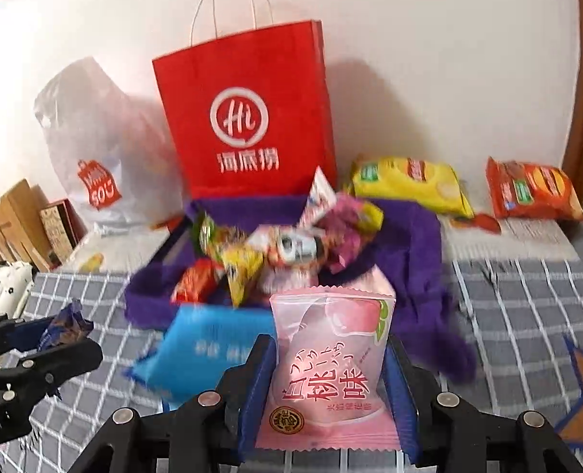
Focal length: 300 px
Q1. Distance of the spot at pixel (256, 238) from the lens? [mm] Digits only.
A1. 359

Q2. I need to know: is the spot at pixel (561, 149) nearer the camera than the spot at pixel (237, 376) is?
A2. no

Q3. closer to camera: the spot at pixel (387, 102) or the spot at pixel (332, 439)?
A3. spot at pixel (332, 439)

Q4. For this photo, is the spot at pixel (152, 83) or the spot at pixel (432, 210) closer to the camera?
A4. spot at pixel (432, 210)

